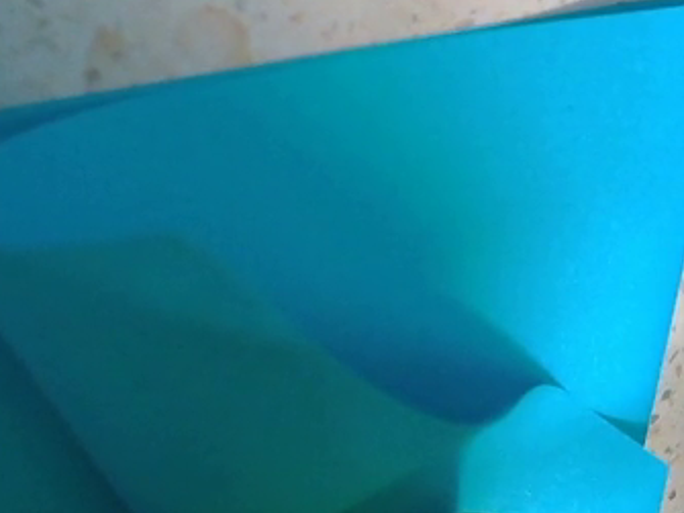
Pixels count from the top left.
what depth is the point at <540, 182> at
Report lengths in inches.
2.9 inches

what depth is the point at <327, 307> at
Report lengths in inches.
2.6 inches

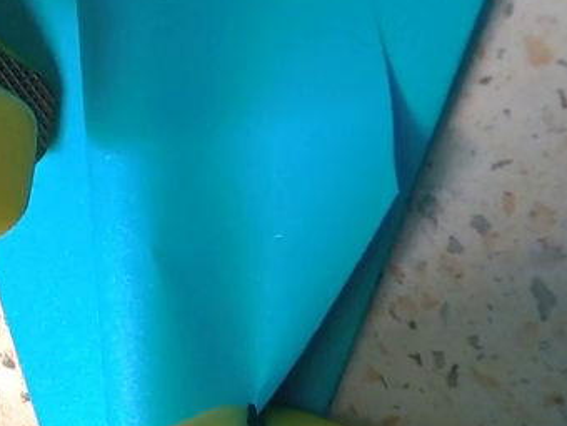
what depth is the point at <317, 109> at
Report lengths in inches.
3.1 inches

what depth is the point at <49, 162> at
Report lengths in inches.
4.4 inches

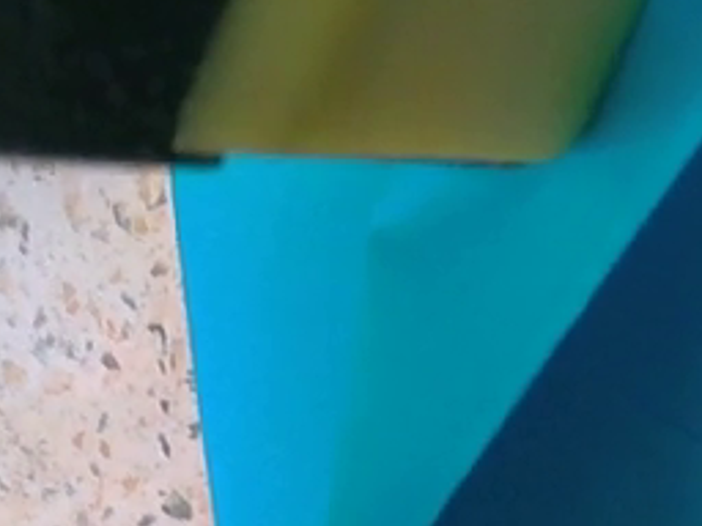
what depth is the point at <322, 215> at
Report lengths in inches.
4.6 inches

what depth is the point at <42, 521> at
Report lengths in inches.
5.4 inches

